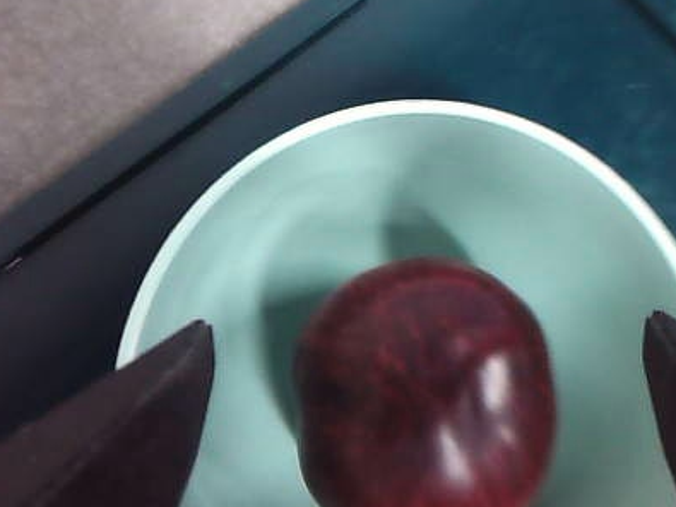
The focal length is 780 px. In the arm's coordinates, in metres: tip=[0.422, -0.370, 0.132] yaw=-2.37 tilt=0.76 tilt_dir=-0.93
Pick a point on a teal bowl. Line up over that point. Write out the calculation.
Teal bowl: pixel (368, 185)
Going straight down, the gripper lands at: (412, 372)
Gap right in the picture ≈ -0.009 m
Gap up in the picture ≈ 0.051 m
Picture right, in the arm's axes = (cos(yaw), sin(yaw)) = (cos(-2.37), sin(-2.37)) = (-0.717, -0.697)
Picture up, in the arm's axes = (-sin(yaw), cos(yaw)) = (0.697, -0.717)
Move = gap right · picture right + gap up · picture up = -0.009 · (-0.717, -0.697) + 0.051 · (0.697, -0.717) = (0.042, -0.030) m
Goal = tip + move = (0.422, -0.370) + (0.042, -0.030) = (0.464, -0.400) m
Distance to move = √(0.042² + (-0.030)²) = 0.052 m
Lined up before moving (within 0.02 m)? 0.052 ≥ 0.02, so no
